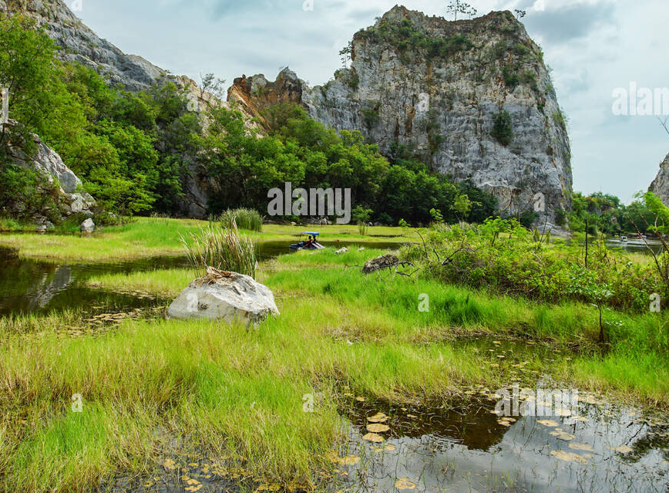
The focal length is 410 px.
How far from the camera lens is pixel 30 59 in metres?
23.9

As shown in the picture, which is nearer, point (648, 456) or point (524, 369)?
point (648, 456)

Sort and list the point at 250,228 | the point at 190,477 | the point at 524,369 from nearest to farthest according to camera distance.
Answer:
1. the point at 190,477
2. the point at 524,369
3. the point at 250,228

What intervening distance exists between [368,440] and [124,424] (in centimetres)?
217

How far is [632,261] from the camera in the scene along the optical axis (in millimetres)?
8497

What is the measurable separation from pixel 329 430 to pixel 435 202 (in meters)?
72.4

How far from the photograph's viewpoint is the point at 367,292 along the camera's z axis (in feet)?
32.6

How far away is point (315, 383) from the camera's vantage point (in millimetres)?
5002

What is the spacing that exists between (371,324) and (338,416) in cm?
350

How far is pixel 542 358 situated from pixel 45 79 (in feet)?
102

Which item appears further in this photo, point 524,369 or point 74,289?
point 74,289

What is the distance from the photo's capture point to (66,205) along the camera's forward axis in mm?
24845

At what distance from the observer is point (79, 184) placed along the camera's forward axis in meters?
27.4

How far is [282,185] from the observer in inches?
2225

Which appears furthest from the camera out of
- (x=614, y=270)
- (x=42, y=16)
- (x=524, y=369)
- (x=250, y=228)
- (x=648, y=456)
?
(x=42, y=16)

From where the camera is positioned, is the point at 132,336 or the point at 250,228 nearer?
the point at 132,336

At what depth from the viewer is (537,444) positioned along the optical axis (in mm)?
3813

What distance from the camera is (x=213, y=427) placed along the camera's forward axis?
3.64 m

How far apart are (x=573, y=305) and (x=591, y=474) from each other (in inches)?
226

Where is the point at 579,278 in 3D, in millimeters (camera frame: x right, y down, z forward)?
(4156, 532, 7307)

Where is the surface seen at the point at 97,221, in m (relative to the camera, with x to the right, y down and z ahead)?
(-16.50, -1.77, 27.20)

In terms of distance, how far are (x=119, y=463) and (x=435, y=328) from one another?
5715 mm

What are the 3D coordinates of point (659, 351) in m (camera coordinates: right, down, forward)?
(4.51, 1.46, 6.08)
